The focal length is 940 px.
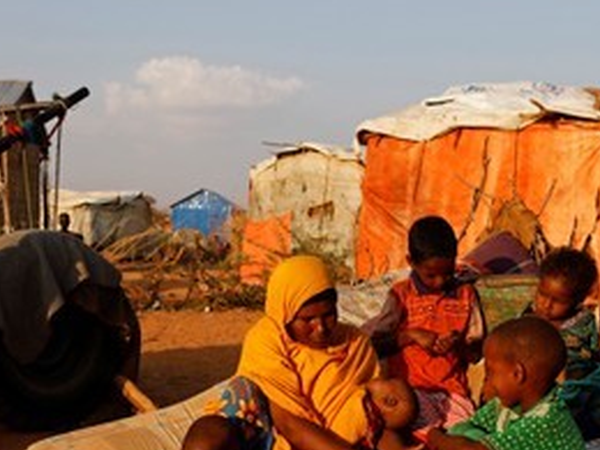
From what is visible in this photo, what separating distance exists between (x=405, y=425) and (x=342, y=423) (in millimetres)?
349

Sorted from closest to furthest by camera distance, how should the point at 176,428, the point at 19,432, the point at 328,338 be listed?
the point at 328,338 < the point at 176,428 < the point at 19,432

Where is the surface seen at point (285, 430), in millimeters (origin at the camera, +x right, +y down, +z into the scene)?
(-59, 814, 3666)

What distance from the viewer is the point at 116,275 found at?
5.88 metres

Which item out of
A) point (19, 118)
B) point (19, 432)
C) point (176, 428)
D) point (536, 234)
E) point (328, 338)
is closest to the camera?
point (328, 338)

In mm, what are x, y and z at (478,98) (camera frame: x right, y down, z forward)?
(2113, -1481, 11320)

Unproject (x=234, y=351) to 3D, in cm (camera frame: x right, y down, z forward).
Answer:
(-66, 128, 936)

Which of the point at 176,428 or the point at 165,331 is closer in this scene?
the point at 176,428

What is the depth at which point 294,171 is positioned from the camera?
630 inches

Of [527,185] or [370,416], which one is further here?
[527,185]

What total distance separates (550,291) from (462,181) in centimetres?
717

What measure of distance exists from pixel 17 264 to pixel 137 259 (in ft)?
46.4

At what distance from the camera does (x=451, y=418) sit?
13.6ft

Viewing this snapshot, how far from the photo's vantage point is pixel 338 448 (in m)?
3.60

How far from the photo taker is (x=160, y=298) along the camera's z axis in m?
14.0

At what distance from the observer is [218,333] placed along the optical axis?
10.9 meters

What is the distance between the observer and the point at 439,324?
14.2 ft

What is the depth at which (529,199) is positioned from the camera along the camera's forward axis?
10815mm

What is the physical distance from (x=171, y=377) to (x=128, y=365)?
1812 mm

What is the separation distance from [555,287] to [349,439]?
1198mm

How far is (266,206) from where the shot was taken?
1644cm

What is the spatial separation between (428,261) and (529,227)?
21.9 feet

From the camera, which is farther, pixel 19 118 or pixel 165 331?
pixel 165 331
